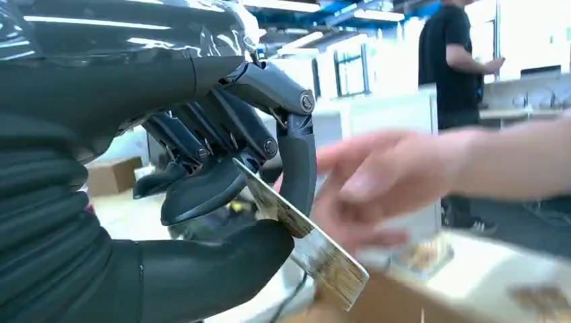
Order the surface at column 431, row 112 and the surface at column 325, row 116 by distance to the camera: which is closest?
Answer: The surface at column 325, row 116.
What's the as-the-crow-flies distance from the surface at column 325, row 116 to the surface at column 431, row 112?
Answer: About 199 mm.
